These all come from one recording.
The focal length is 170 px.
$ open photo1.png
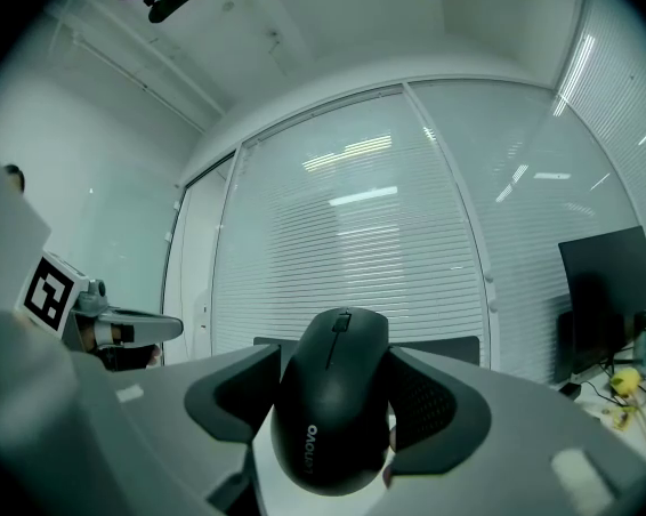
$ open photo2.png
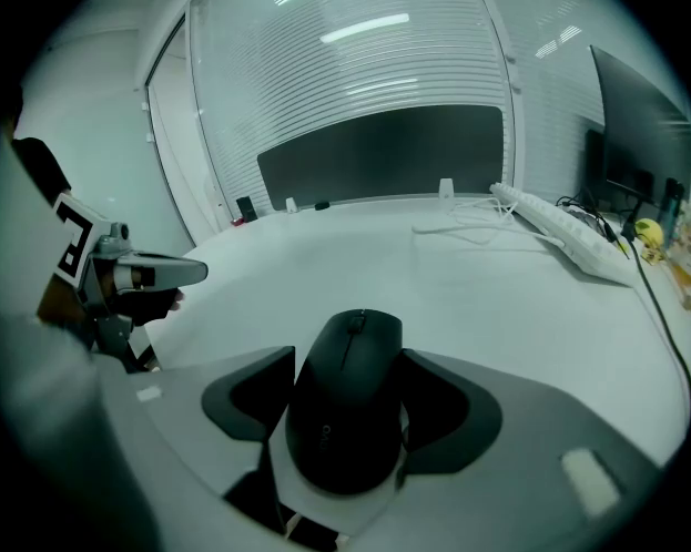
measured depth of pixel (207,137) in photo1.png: 165.3 cm
